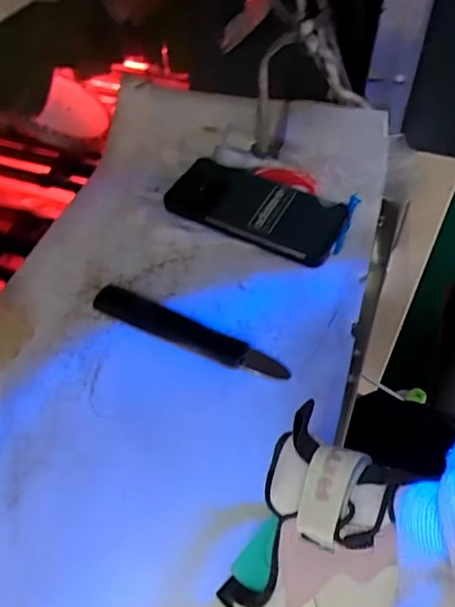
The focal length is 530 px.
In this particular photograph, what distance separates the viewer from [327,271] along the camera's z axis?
475 millimetres

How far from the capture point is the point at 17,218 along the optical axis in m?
0.60

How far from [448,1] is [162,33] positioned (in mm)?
280

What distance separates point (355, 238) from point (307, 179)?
0.275 ft

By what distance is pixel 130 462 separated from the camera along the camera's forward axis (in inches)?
14.46

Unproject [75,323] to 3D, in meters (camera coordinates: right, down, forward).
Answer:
(-0.124, 0.016, 0.437)

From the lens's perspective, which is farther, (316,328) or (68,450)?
(316,328)

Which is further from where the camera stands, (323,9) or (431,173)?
(431,173)

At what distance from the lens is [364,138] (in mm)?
487

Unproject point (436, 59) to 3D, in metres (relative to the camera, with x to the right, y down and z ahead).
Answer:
(0.197, -0.230, 0.496)

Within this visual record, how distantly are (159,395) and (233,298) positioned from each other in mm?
108

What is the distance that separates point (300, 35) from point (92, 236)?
252 mm

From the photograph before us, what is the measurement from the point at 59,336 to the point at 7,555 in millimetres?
164

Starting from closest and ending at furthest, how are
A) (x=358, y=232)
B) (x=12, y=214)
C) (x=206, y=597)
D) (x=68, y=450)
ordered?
(x=206, y=597)
(x=68, y=450)
(x=358, y=232)
(x=12, y=214)

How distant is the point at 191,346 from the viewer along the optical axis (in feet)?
1.38

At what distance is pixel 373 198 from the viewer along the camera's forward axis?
0.51 metres

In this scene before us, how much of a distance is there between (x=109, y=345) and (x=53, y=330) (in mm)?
49

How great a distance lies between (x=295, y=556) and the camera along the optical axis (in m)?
0.26

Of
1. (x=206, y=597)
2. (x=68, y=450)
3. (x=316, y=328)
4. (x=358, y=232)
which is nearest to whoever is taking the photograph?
(x=206, y=597)

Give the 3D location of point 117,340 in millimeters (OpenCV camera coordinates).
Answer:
(-88, 30, 428)

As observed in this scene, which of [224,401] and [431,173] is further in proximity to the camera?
[431,173]

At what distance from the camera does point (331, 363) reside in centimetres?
41.1

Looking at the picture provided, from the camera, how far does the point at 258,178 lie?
528 millimetres
